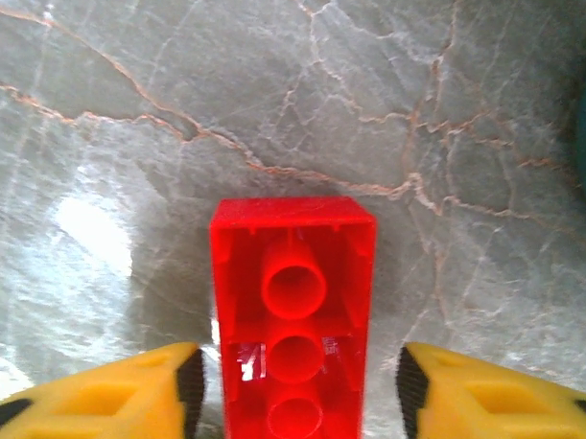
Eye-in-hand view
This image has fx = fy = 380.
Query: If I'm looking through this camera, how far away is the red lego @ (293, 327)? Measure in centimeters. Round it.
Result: 8 cm
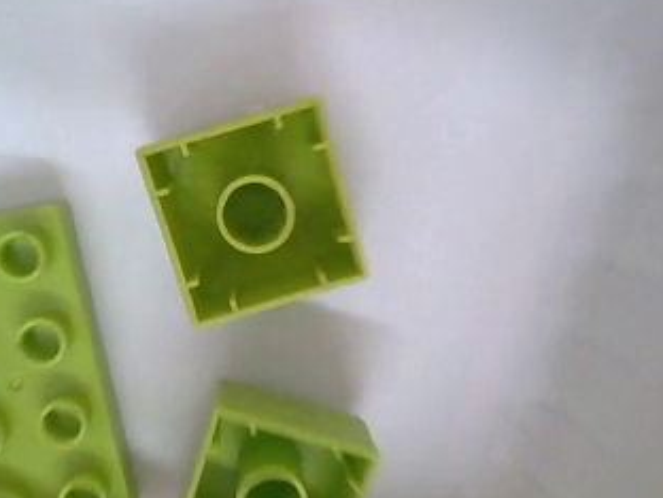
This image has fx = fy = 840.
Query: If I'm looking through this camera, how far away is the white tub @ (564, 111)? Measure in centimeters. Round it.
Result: 17 cm
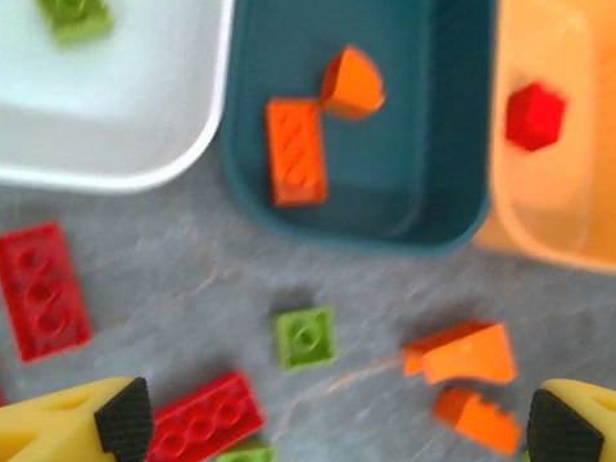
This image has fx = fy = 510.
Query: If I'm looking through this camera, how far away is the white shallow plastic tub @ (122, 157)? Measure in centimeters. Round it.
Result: 29 cm
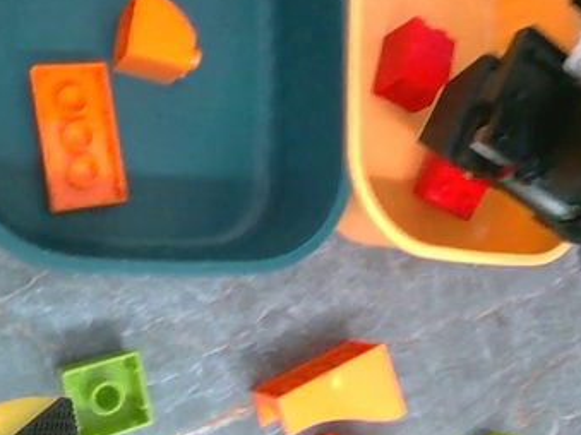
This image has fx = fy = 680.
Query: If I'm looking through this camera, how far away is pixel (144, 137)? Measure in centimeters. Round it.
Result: 33 cm
